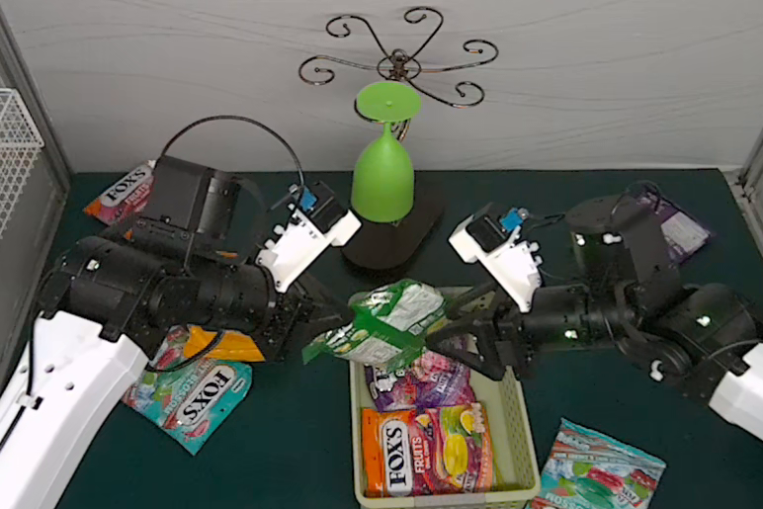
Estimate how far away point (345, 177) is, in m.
0.938
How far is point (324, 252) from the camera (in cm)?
61.1
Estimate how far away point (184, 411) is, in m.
0.942
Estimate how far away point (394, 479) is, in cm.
87.7
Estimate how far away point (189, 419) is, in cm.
93.4
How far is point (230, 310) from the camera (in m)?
0.579
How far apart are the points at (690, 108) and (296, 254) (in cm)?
84.9
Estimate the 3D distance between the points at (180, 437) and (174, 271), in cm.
50.2
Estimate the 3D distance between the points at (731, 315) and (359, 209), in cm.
52.5
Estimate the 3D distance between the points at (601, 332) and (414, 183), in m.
0.405
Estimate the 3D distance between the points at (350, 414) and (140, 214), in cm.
42.7
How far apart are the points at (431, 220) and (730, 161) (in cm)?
57.5
